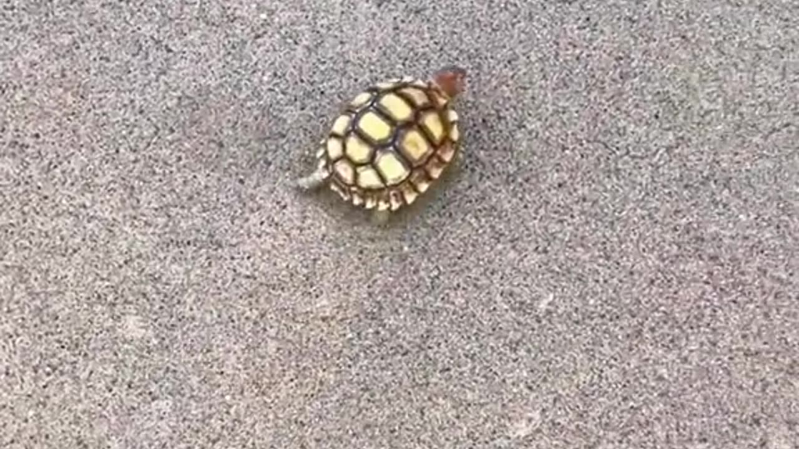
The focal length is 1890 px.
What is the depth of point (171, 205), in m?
0.718
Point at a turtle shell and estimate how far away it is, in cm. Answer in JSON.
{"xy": [389, 143], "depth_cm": 69.1}
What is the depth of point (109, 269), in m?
0.712
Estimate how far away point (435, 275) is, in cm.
71.4
